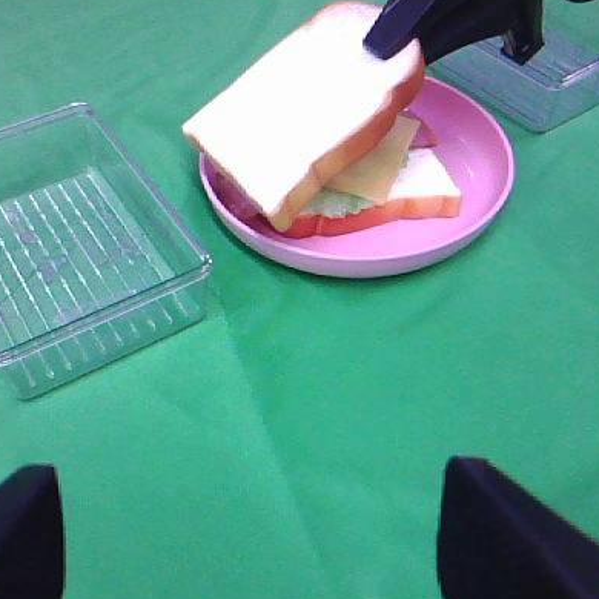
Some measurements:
From the current fingertip position, the bread slice near (x=317, y=102) is reached by moving 46 millimeters right, 31 millimeters up and 362 millimeters forward.
